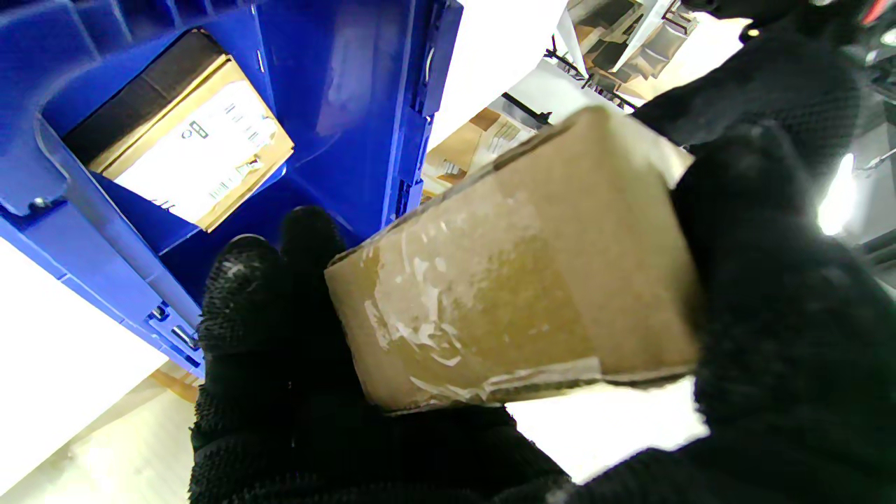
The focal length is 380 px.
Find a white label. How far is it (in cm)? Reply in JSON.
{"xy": [197, 163], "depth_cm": 26.7}
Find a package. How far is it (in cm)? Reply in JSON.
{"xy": [518, 298], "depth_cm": 7.2}
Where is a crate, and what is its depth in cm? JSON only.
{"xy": [344, 60], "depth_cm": 25.4}
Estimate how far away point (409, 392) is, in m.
0.097
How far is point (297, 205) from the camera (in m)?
0.372
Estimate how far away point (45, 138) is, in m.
0.101
